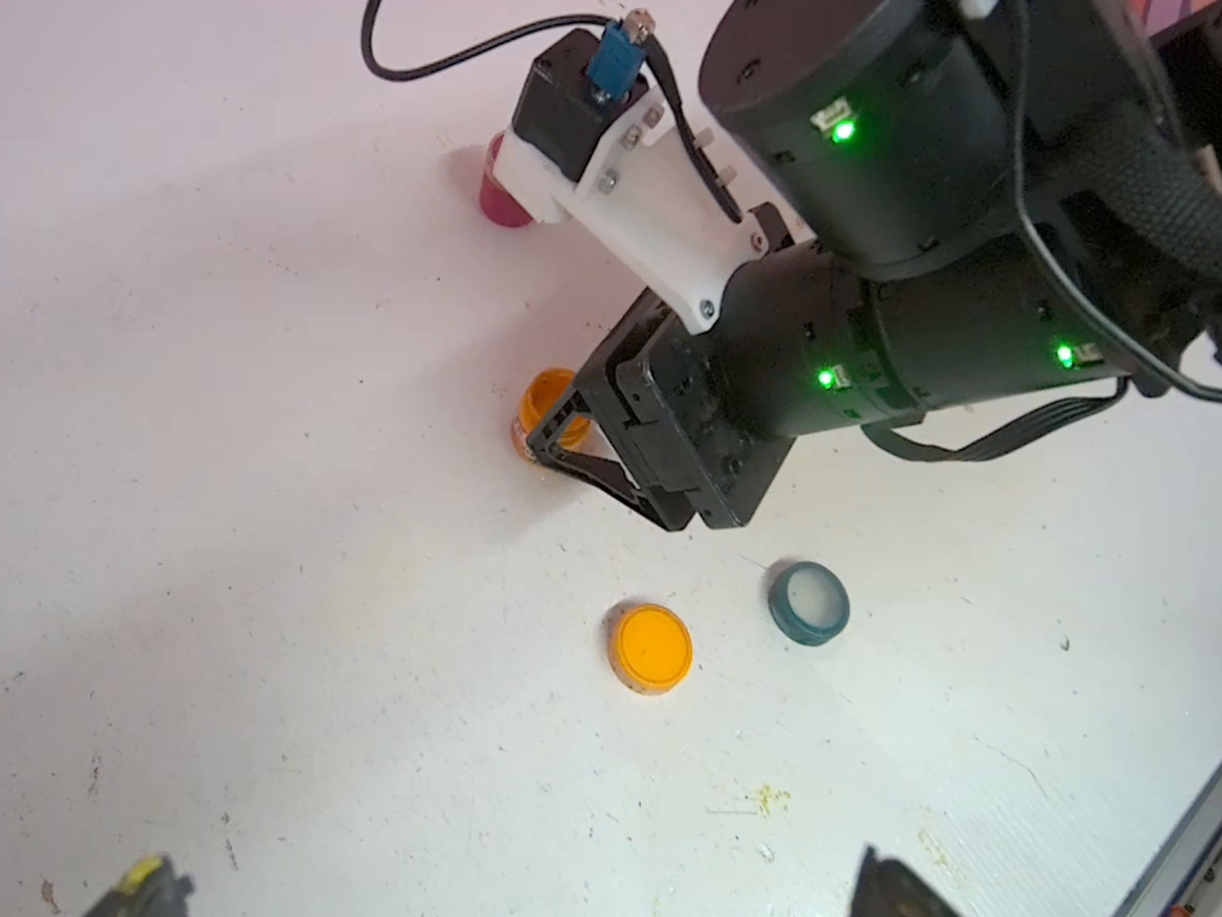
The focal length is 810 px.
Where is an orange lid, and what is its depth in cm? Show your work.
Position in the image: (646, 636)
Endpoints: (619, 617), (681, 679)
Size in the image = √((681 − 619)² + (679 − 617)²) = 88 px
True size ≈ 3.4 cm
Depth = focal length × true size ÷ size in the image = 810 × 3.4 ÷ 88 = 31.3 cm
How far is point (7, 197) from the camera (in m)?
0.382
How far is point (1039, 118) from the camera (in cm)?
16.3
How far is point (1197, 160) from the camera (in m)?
0.176
